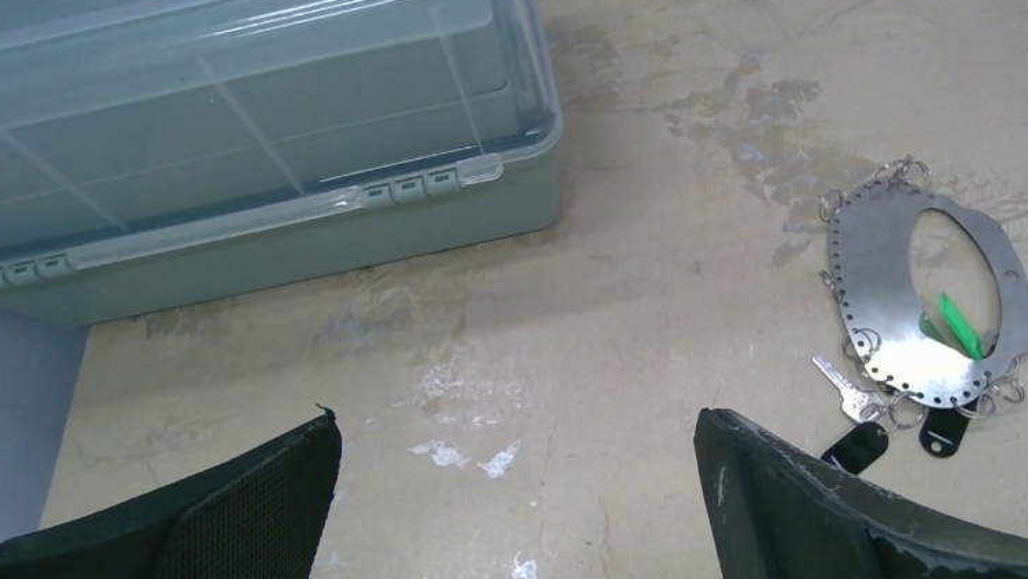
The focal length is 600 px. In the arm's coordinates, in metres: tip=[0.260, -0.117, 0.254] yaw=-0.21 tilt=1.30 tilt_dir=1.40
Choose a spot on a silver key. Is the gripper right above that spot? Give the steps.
Silver key: pixel (865, 406)
Spot straight below the gripper: (593, 531)
Error right in the image ≈ 0.173 m
Error up in the image ≈ 0.071 m
Image right, in the arm's axes = (cos(yaw), sin(yaw)) = (cos(-0.21), sin(-0.21)) = (0.978, -0.208)
Image up, in the arm's axes = (-sin(yaw), cos(yaw)) = (0.208, 0.978)
Move = error right × image right + error up × image up = 0.173 × (0.978, -0.208) + 0.071 × (0.208, 0.978) = (0.184, 0.033) m
Target = tip + move = (0.260, -0.117) + (0.184, 0.033) = (0.444, -0.084) m
Length of the move = √(0.184² + 0.033²) = 0.187 m
Lined up (within 0.02 m)? 0.187 ≥ 0.02, so no
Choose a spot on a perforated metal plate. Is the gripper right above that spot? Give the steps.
Perforated metal plate: pixel (913, 363)
Spot straight below the gripper: (593, 531)
Error right in the image ≈ 0.207 m
Error up in the image ≈ 0.097 m
Image right, in the arm's axes = (cos(yaw), sin(yaw)) = (cos(-0.21), sin(-0.21)) = (0.978, -0.208)
Image up, in the arm's axes = (-sin(yaw), cos(yaw)) = (0.208, 0.978)
Move = error right × image right + error up × image up = 0.207 × (0.978, -0.208) + 0.097 × (0.208, 0.978) = (0.223, 0.052) m
Target = tip + move = (0.260, -0.117) + (0.223, 0.052) = (0.483, -0.065) m
Length of the move = √(0.223² + 0.052²) = 0.229 m
Lined up (within 0.02 m)? 0.229 ≥ 0.02, so no
